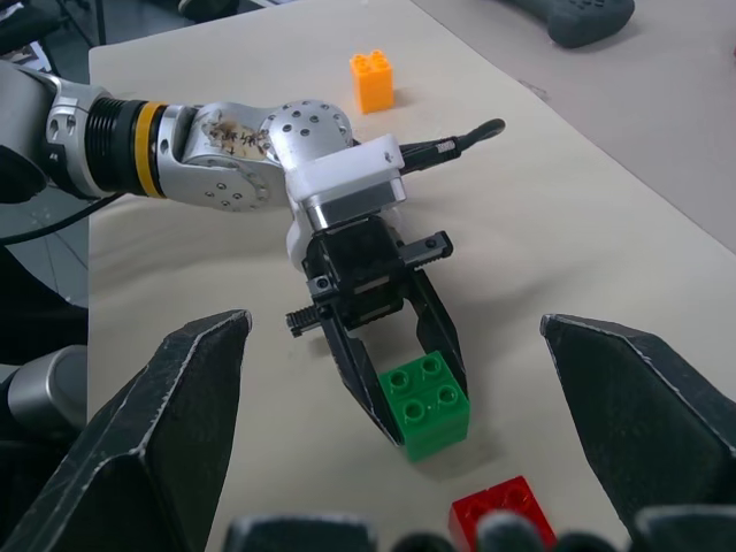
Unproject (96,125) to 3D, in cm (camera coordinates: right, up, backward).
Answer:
(-15.0, 8.4, -25.6)

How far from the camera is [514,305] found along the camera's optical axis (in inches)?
10.31

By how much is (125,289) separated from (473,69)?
360 mm

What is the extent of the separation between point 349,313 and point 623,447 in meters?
0.158

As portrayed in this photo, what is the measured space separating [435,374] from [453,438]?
35mm

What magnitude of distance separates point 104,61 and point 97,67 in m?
0.013

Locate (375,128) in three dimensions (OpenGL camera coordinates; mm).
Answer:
(10, 125, -391)

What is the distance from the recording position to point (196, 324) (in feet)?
0.270

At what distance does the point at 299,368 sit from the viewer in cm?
24.8

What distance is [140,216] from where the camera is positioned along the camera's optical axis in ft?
1.116

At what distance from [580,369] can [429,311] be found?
13.3cm

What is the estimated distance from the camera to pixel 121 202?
1.157 feet

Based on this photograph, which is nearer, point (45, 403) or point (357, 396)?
point (357, 396)

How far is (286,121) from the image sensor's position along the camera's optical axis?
0.836 feet

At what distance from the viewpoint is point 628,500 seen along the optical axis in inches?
2.96

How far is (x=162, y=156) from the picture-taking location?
257mm

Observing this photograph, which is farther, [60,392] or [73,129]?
[60,392]

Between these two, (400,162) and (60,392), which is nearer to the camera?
(400,162)

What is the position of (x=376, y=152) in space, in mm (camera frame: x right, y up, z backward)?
(6, 53, -199)

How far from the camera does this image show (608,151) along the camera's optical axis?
1.138 feet

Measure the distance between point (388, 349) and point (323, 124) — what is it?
0.129 meters

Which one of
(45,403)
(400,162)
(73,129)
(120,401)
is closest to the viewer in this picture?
(120,401)

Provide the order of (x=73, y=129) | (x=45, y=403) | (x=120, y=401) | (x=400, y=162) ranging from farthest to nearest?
(x=45, y=403)
(x=73, y=129)
(x=400, y=162)
(x=120, y=401)
